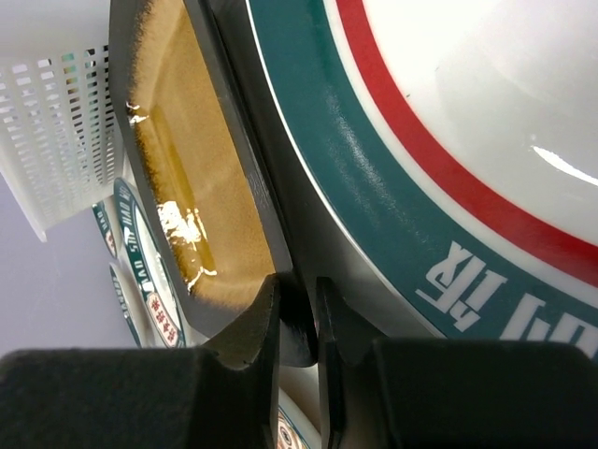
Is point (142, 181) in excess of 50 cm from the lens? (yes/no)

no

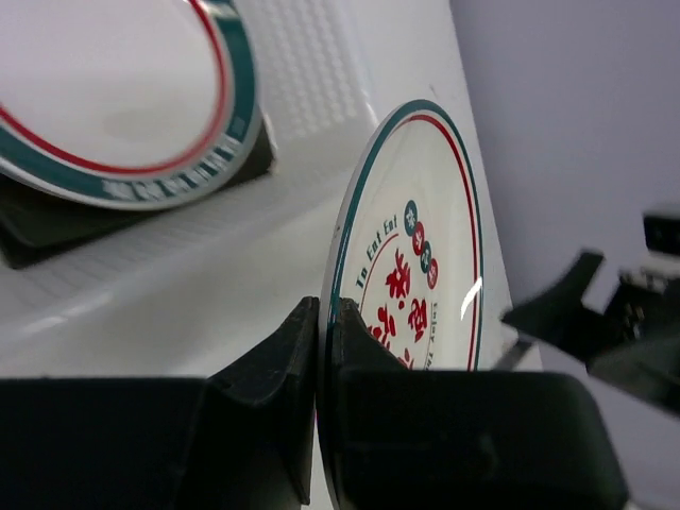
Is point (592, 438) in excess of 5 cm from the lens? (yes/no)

no

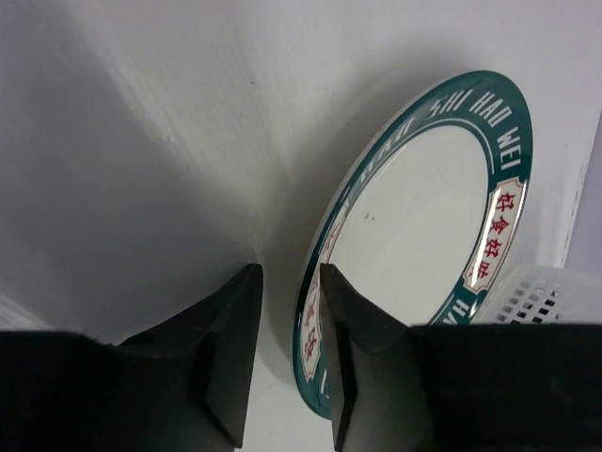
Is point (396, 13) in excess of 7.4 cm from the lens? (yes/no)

yes

